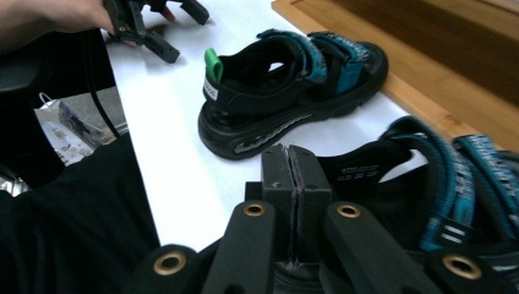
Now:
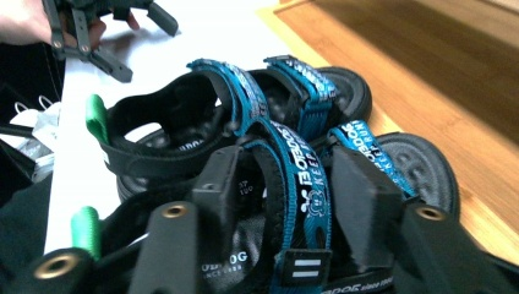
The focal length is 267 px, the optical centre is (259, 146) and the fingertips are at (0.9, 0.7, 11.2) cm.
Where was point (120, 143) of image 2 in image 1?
[228, 83]
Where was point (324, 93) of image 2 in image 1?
[360, 54]
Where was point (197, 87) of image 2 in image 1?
[267, 51]
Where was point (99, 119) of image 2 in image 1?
[221, 63]
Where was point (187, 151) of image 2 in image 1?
[271, 91]
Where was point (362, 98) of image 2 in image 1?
[382, 63]
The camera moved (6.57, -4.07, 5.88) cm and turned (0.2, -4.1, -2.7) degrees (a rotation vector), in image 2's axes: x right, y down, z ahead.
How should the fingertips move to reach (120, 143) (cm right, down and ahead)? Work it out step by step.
Same point in image 1: (228, 83)
Lens distortion: small
With the camera's turn undone = (228, 83) rotated by (-0.2, 4.1, 2.7) degrees = (250, 83)
Disparity in x = 250 - 120 = 130 px
Pixels from centre = 250 - 259 = -9 px
Depth = (focal length × move right - pixels from centre × move ahead) / disparity = (267 × 6.57 - (-9) × 5.88) / 130 = (1754.19 - (-52.92)) / 130 = 1807.11 / 130 = 13.9 cm
Right of the camera = (x - centre x) × depth / focal length = (120 - 259) × 13.9 / 267 = -7.2 cm
Down from the camera = (y - centre y) × depth / focal length = (143 - 146) × 13.9 / 267 = -0.2 cm
Offset = (right, down, depth) - fingertips = (-7.2, -0.2, 13.9) - (0.9, 0.7, 11.2) = (-8.1, -0.9, 2.7) cm
If I closed now, would that point be between the fingertips? no
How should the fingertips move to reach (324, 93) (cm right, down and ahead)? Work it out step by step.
Same point in image 1: (360, 54)
Lens distortion: small
With the camera's turn undone = (360, 54) rotated by (-0.2, 4.1, 2.7) degrees = (387, 58)
Disparity in x = 387 - 324 = 63 px
Pixels from centre = 387 - 259 = 128 px
Depth = (focal length × move right - pixels from centre × move ahead) / disparity = (267 × 6.57 - 128 × 5.88) / 63 = (1754.19 - 752.64) / 63 = 1001.55 / 63 = 15.9 cm
Right of the camera = (x - centre x) × depth / focal length = (324 - 259) × 15.9 / 267 = 3.9 cm
Down from the camera = (y - centre y) × depth / focal length = (93 - 146) × 15.9 / 267 = -3.2 cm
Offset = (right, down, depth) - fingertips = (3.9, -3.2, 15.9) - (0.9, 0.7, 11.2) = (3.0, -3.9, 4.7) cm
If I closed now, would that point be between the fingertips? no
